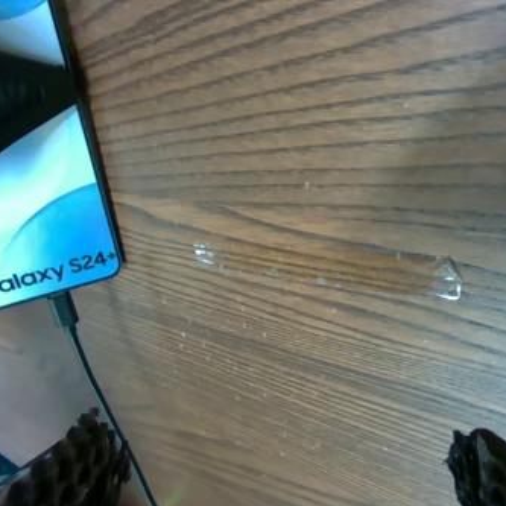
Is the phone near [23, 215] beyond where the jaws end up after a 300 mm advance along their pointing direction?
no
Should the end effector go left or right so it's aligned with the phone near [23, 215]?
left
